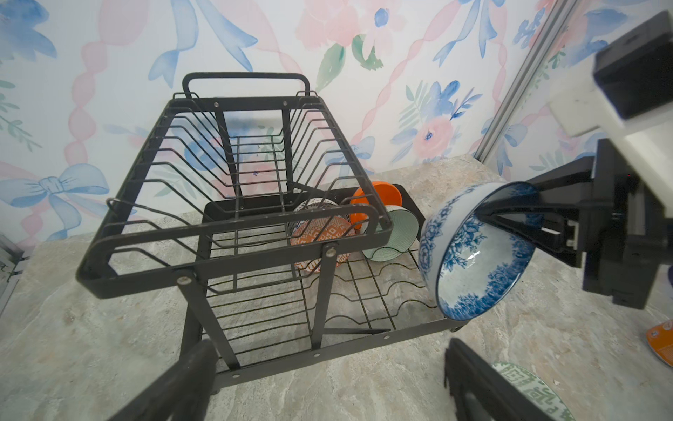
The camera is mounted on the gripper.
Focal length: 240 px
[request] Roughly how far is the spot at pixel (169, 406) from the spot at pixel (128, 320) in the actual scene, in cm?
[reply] About 40.0 centimeters, straight-line.
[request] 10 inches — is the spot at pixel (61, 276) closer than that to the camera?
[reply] no
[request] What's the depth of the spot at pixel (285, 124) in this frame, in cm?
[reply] 37.4 centimeters, roughly.
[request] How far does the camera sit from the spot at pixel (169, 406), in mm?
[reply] 67 millimeters or so.
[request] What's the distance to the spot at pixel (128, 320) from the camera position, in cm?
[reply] Around 35.5 centimeters.
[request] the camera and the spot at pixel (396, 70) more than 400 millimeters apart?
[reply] yes
